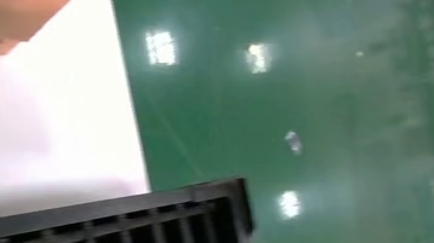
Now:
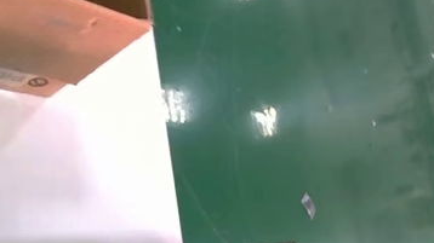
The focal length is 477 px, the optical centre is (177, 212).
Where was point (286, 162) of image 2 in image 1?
[271, 100]
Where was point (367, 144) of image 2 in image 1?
[355, 76]
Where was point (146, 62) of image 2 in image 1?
[99, 11]
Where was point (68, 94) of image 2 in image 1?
[23, 51]
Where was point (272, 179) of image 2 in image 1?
[257, 118]
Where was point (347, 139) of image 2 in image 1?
[333, 72]
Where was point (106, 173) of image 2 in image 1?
[68, 124]
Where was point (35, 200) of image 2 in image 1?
[2, 153]
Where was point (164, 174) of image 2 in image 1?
[126, 121]
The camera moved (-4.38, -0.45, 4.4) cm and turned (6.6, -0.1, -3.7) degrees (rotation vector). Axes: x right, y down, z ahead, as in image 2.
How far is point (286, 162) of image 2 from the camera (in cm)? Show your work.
Match in image 1: (271, 100)
Lens distortion: small
Corrected for the turn = (271, 100) rotated by (-6.6, 0.1, 3.7) degrees = (275, 163)
Shift in x = 275 - 286 = -11 px
Pixels from centre = 275 - 177 = 98 px
Depth = (focal length × move right - pixels from centre × move ahead) / shift = (477 × (-4.38) - 98 × 4.4) / (-11) = (-2089.26 - 431.2) / (-11) = -2520.46 / (-11) = 229.1 cm
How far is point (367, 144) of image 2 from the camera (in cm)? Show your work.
Match in image 1: (355, 76)
Lens distortion: small
Corrected for the turn = (355, 76) rotated by (-6.6, 0.1, 3.7) degrees = (358, 145)
Shift in x = 358 - 367 = -9 px, too small to triangulate
Depth ≈ 293.8 cm
